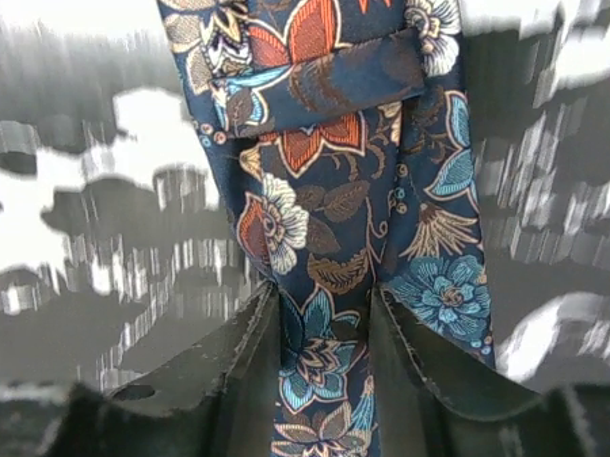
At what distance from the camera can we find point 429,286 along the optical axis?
13.6cm

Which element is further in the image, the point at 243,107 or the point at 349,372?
the point at 349,372

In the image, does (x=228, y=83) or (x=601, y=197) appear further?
(x=601, y=197)

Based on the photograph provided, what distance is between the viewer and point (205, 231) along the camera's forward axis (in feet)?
0.473

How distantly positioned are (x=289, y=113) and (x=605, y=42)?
76mm

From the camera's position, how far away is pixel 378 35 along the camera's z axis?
104 mm

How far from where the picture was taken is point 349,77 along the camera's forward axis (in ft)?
0.341

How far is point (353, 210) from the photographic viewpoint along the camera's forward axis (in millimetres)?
119

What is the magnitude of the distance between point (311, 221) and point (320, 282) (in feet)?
0.053

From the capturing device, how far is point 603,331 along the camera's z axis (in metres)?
0.156

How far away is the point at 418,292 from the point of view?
0.449ft

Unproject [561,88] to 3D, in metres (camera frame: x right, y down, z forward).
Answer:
(0.062, -0.034, 0.124)

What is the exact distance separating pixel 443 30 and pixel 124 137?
0.080 meters

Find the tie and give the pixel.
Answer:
(324, 109)

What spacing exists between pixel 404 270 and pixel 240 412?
0.068 m

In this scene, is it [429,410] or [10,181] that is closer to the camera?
[429,410]

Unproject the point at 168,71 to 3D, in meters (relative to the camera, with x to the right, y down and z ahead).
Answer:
(-0.032, -0.037, 0.125)

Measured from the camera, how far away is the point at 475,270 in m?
0.135
